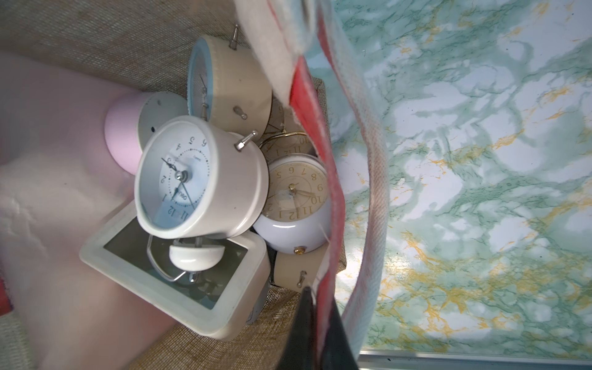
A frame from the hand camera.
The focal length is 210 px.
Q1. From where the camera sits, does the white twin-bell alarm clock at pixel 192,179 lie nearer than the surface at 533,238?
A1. Yes

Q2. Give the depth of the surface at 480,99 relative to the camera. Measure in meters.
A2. 0.254 meters

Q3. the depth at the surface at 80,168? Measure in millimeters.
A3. 173 millimeters

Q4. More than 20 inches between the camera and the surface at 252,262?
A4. No

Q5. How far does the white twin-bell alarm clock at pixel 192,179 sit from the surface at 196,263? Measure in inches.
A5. 2.1 inches

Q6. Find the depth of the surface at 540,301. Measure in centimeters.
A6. 25.5 centimeters

